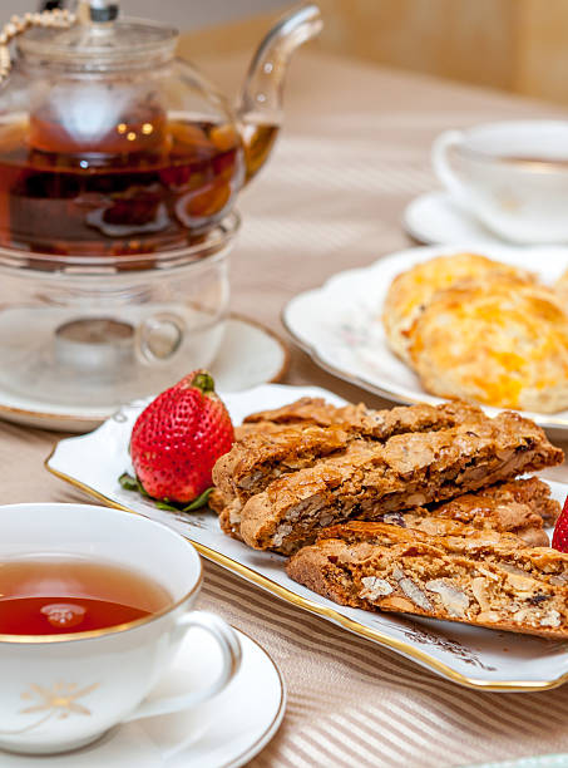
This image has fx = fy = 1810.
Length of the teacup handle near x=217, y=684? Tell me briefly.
Along its longest axis, the teacup handle near x=217, y=684 measures 4.3 centimeters.
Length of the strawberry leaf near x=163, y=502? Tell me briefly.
Along its longest axis, the strawberry leaf near x=163, y=502 measures 3.5 centimeters.
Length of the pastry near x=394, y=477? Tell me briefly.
Along its longest axis, the pastry near x=394, y=477 measures 11.5 centimeters.
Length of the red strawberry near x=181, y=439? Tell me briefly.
Along its longest axis, the red strawberry near x=181, y=439 measures 5.2 centimeters.
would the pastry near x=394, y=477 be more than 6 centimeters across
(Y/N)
N.
